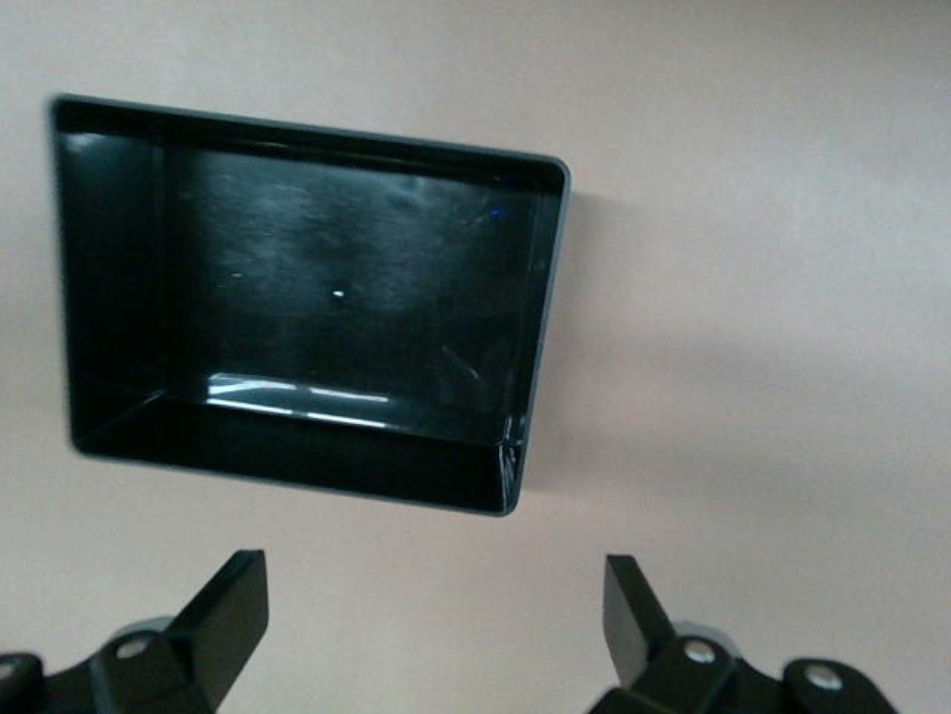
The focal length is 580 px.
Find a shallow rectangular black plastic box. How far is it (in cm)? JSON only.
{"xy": [305, 305], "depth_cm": 47.7}
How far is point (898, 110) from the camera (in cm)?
41.9
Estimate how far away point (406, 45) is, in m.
0.422
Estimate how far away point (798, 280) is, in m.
0.453
